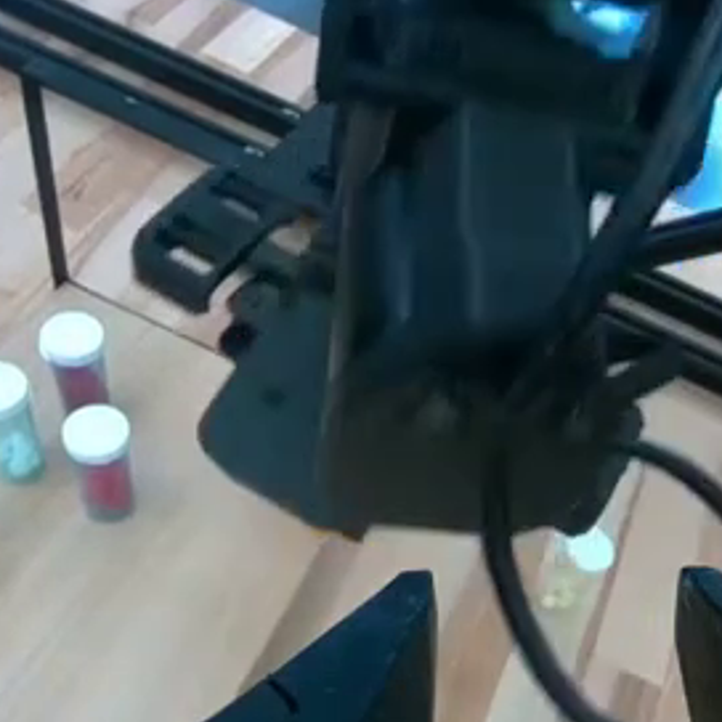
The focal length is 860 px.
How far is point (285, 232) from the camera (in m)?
0.30
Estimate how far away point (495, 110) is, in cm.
16.2
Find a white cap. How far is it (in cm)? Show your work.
Pixel: (94, 426)
Endpoints: (62, 435), (128, 435)
Size in pixels = 128 - 62 = 66 px
Real size: about 2.7 cm
Distance from the camera = focal length * real size / size in pixels = 860 * 2.7 / 66 = 35.2 cm
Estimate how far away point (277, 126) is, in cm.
63.2
